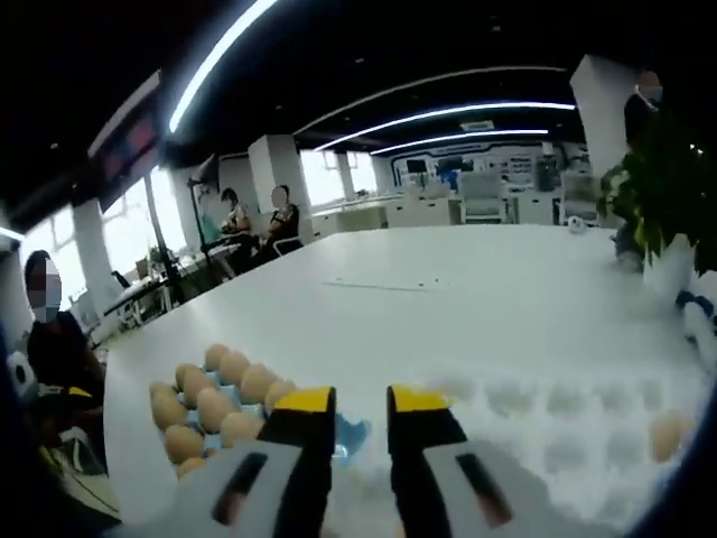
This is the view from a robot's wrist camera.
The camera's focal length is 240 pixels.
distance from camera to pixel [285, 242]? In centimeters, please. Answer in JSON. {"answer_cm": 221.0}
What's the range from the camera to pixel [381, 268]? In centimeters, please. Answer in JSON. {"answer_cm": 58.4}
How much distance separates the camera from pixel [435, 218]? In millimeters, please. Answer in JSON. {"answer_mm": 2494}
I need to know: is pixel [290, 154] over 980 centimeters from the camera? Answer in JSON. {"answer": false}
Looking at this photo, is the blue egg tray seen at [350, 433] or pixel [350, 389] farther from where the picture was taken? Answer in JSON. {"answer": "pixel [350, 389]"}
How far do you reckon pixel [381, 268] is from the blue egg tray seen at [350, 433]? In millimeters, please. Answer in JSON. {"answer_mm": 461}
